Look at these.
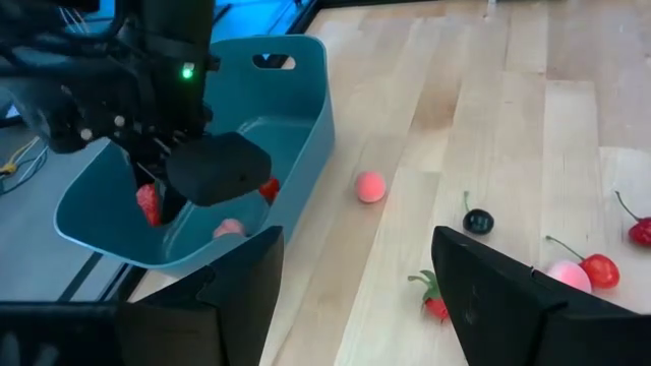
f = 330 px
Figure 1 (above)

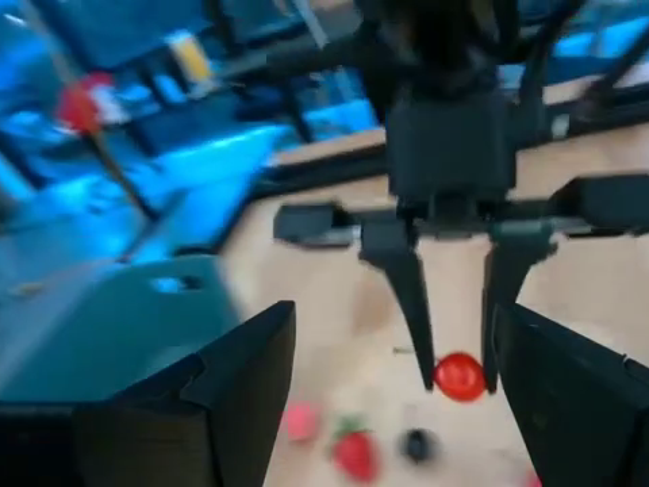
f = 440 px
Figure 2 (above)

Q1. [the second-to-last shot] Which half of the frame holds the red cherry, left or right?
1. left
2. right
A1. 2

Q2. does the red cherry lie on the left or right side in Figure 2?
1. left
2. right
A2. 2

